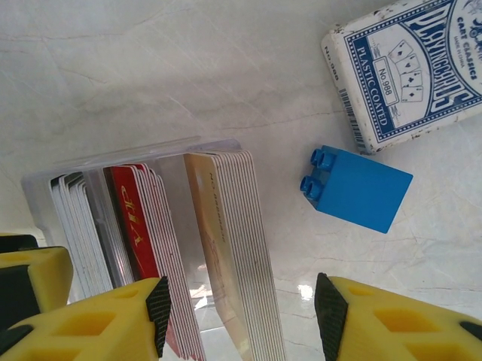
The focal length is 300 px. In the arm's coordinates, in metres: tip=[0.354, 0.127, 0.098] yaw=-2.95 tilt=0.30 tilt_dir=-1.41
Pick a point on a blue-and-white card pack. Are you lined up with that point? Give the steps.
Blue-and-white card pack: pixel (407, 68)
Spot straight below the gripper: (241, 279)
Offset right in the picture ≈ 0.083 m
Offset up in the picture ≈ 0.080 m
Picture right, in the arm's axes = (cos(yaw), sin(yaw)) = (cos(-2.95), sin(-2.95)) = (-0.982, -0.190)
Picture up, in the arm's axes = (-sin(yaw), cos(yaw)) = (0.190, -0.982)
Move = offset right · picture right + offset up · picture up = 0.083 · (-0.982, -0.190) + 0.080 · (0.190, -0.982) = (-0.066, -0.094) m
Goal = tip + move = (0.354, 0.127) + (-0.066, -0.094) = (0.288, 0.033) m
Distance to move = √((-0.066)² + (-0.094)²) = 0.115 m
Lined up (within 0.02 m)? 0.115 ≥ 0.02, so no
